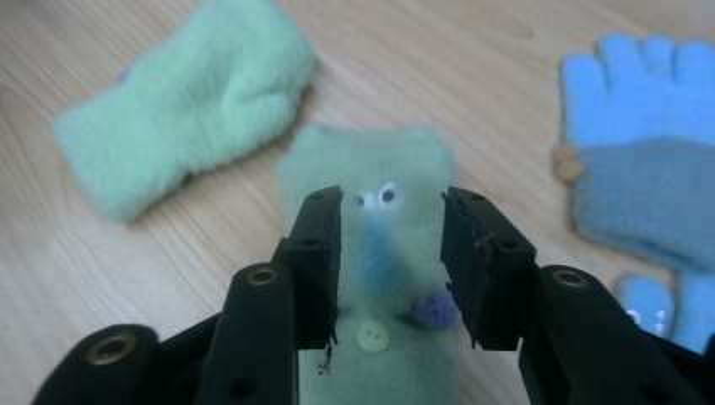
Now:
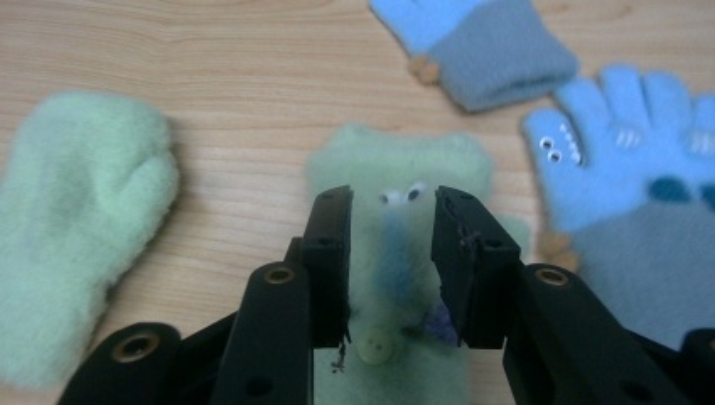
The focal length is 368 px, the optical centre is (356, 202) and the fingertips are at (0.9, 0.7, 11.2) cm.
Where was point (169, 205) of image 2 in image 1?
[270, 139]
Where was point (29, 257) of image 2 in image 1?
[151, 114]
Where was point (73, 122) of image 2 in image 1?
[244, 23]
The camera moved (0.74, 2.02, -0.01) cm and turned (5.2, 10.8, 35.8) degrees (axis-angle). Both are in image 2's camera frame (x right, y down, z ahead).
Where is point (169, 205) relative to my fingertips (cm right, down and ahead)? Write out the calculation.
Same point in image 1: (270, 139)
Lens distortion: small
Without the rotation = (270, 139) rotated by (-5.2, -10.8, -35.8) degrees = (185, 256)
Parallax in y = 256 - 205 = 51 px
Pixels from centre = 256 - 202 = 54 px
Depth = (focal length × move down - pixels from centre × move ahead) / parallax = (368 × 2.02 - 54 × (-0.01)) / 51 = (743.36 - (-0.54)) / 51 = 743.9 / 51 = 14.6 cm
Right of the camera = (x - centre x) × depth / focal length = (169 - 356) × 14.6 / 368 = -7.4 cm
Down from the camera = (y - centre y) × depth / focal length = (205 - 202) × 14.6 / 368 = 0.1 cm
From the fingertips = (right, down, depth) - fingertips = (-7.4, 0.1, 14.6) - (0.9, 0.7, 11.2) = (-8.3, -0.6, 3.4) cm
Between the fingers? no
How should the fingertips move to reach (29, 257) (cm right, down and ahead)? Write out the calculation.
Same point in image 1: (151, 114)
Lens distortion: small
Without the rotation = (151, 114) rotated by (-5.2, -10.8, -35.8) degrees = (48, 314)
Parallax in y = 314 - 257 = 57 px
Pixels from centre = 314 - 202 = 112 px
Depth = (focal length × move down - pixels from centre × move ahead) / parallax = (368 × 2.02 - 112 × (-0.01)) / 57 = (743.36 - (-1.12)) / 57 = 744.48 / 57 = 13.1 cm
Right of the camera ≈ -11.8 cm
Down from the camera ≈ 2.0 cm
From the fingertips = (right, down, depth) - fingertips = (-11.8, 2.0, 13.1) - (0.9, 0.7, 11.2) = (-12.7, 1.3, 1.9) cm
Between the fingers? no
